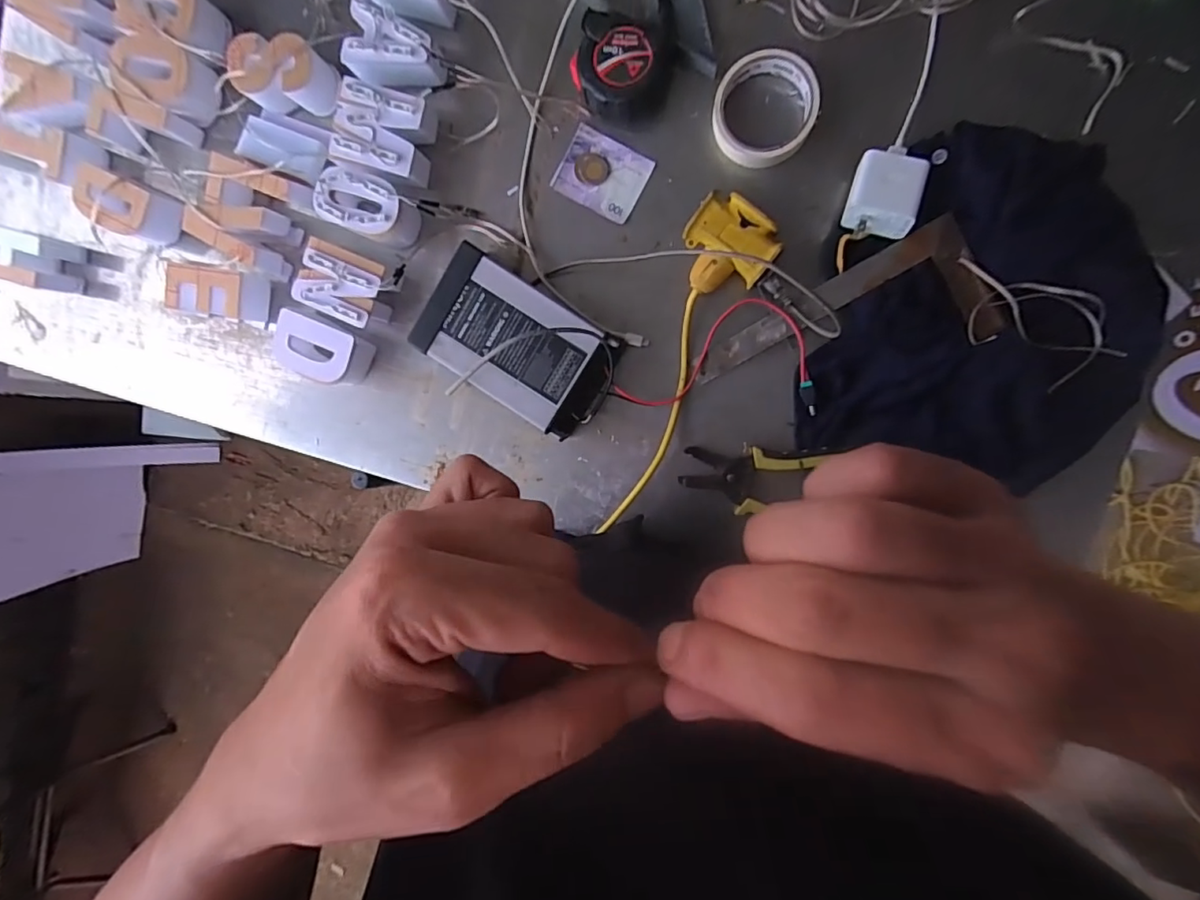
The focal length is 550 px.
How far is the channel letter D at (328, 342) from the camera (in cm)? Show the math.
Opposite edges: (273, 332), (369, 369)
Physical size ≈ 10.4 cm
Apparent size = √((369 - 273)² + (369 - 332)²) = 103 px
Distance = focal length · physical size / apparent size = 550 · 10.4 / 103 = 55.5 cm
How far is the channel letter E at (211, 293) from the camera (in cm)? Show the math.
Opposite edges: (165, 285), (270, 300)
Physical size ≈ 11.1 cm
Apparent size = √((270 - 165)² + (300 - 285)²) = 106 px
Distance = focal length · physical size / apparent size = 550 · 11.1 / 106 = 57.6 cm
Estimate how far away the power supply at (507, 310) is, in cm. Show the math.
Opposite edges: (435, 289), (603, 400)
Physical size ≈ 19.6 cm
Apparent size = √((603 - 435)² + (400 - 289)²) = 201 px
Distance = focal length · physical size / apparent size = 550 · 19.6 / 201 = 53.6 cm
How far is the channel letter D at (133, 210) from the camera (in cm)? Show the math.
Opposite edges: (72, 185), (181, 232)
Physical size ≈ 12.5 cm
Apparent size = √((181 - 72)² + (232 - 185)²) = 119 px
Distance = focal length · physical size / apparent size = 550 · 12.5 / 119 = 57.8 cm
